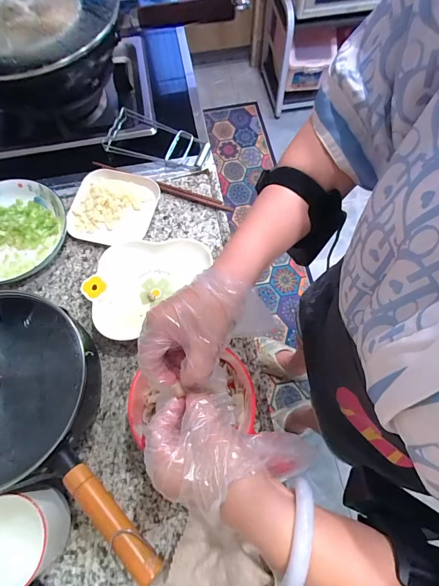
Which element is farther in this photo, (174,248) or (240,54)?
(240,54)

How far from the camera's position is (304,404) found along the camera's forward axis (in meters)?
1.137

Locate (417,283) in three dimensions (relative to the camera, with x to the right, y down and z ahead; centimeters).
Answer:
(10.8, -0.5, 17.5)

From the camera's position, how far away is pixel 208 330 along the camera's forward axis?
26.4 cm

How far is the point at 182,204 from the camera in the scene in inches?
21.55

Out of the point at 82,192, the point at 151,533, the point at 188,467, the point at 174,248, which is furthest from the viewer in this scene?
the point at 82,192

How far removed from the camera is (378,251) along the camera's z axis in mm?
207

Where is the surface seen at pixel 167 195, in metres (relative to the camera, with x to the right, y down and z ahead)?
(-0.090, -0.167, 0.552)

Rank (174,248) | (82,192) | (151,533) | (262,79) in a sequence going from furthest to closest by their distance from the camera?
(262,79)
(82,192)
(174,248)
(151,533)

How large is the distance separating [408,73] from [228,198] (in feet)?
4.528

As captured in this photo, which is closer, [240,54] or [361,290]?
[361,290]

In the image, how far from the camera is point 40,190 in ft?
1.746

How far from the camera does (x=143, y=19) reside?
1.685 feet

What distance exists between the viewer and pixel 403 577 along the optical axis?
0.643 feet

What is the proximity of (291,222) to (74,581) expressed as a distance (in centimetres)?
46.3

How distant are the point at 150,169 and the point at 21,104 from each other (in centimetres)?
23.7

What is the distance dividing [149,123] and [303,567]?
655 mm

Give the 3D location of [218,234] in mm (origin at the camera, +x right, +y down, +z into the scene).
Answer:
(-1, -95, 524)

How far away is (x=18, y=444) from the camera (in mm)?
338

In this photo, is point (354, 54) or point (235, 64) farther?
point (235, 64)

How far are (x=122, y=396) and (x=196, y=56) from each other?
215.6 centimetres

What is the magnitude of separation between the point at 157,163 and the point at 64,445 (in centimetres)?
46.1

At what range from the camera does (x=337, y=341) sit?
0.423m
